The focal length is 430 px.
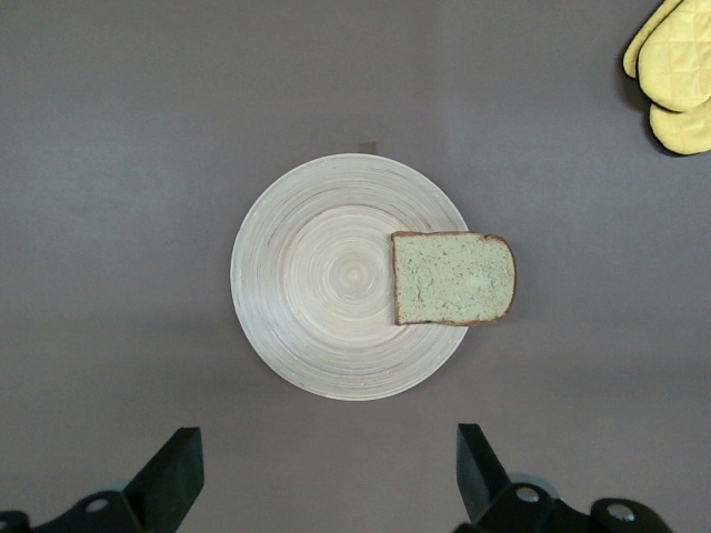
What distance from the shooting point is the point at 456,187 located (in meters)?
0.55

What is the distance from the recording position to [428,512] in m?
0.58

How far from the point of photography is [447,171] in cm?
54.7

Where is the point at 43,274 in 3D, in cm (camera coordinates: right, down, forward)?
(-42.2, 0.5, 57.2)

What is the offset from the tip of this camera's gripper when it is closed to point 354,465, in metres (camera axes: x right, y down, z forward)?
(0.005, 0.200, 0.415)

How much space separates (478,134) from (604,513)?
508 mm

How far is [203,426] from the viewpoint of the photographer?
58.1 centimetres

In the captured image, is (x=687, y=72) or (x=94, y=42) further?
(x=94, y=42)

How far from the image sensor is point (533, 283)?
55.2 centimetres

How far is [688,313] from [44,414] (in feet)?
2.84

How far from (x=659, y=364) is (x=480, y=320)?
26.3cm

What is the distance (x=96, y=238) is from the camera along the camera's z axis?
22.28 inches

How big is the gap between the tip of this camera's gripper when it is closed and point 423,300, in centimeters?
36.3

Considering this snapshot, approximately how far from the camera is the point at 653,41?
0.51 m

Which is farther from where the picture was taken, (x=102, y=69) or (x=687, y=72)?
(x=102, y=69)

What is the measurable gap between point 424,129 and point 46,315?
22.08 inches

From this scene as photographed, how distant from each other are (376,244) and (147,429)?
400mm

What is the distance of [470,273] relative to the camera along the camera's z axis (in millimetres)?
495

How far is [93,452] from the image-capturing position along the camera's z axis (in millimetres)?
588

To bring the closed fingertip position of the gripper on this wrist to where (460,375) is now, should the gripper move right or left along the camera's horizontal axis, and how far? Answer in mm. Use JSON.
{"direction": "right", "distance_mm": 144}

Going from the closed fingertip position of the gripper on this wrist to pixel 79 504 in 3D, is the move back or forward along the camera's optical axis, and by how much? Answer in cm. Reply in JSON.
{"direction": "back", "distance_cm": 6.0}

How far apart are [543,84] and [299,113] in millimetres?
308

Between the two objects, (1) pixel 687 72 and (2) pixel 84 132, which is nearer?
(1) pixel 687 72

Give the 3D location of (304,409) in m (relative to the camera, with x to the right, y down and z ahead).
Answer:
(-0.073, 0.185, 0.577)

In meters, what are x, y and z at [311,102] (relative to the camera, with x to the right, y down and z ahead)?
(-0.060, -0.214, 0.545)
